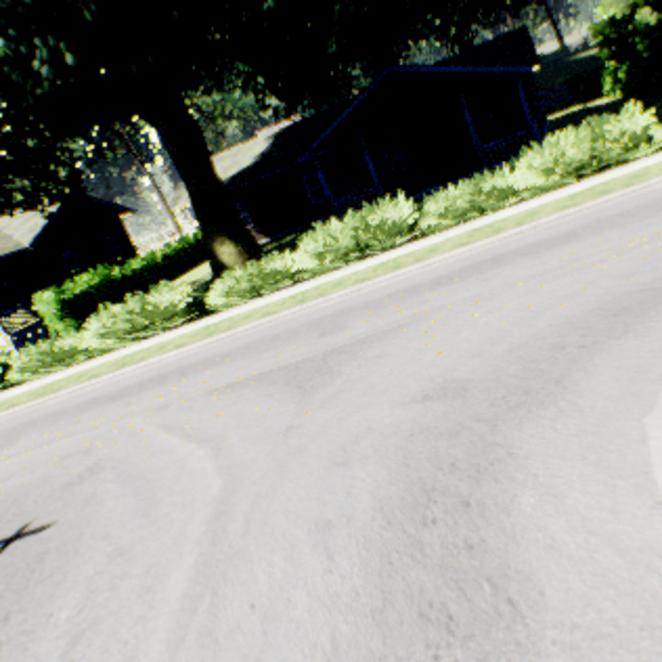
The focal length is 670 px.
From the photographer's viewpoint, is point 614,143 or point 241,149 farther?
point 241,149

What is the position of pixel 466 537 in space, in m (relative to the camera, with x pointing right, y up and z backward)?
(1.14, -1.73, -5.52)

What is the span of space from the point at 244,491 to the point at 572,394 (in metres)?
4.01

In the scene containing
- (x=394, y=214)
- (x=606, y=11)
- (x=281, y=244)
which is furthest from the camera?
(x=606, y=11)

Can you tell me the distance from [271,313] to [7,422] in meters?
7.51

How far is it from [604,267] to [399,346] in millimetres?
3608

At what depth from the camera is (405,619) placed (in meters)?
4.93

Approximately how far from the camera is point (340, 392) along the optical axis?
1009cm

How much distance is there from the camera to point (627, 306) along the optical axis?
8660 millimetres

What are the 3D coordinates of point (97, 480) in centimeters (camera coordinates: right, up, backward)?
(-357, -232, -1080)

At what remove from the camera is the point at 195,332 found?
64.2 feet

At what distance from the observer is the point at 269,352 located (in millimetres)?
14235

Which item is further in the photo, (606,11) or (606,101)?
(606,101)

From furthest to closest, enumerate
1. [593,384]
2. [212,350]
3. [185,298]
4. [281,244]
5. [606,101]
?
[606,101], [281,244], [185,298], [212,350], [593,384]

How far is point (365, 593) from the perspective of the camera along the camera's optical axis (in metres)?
5.40

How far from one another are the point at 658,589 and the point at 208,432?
7786 millimetres

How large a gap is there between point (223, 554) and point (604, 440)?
3.94 meters

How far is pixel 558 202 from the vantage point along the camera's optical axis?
16.7 metres

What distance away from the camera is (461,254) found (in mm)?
15962

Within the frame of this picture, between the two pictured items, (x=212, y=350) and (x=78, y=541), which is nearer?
(x=78, y=541)

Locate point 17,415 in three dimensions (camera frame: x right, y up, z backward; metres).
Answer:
(-8.26, -2.27, -18.80)

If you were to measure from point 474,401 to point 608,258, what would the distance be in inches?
187

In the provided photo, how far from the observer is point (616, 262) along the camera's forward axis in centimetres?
1056
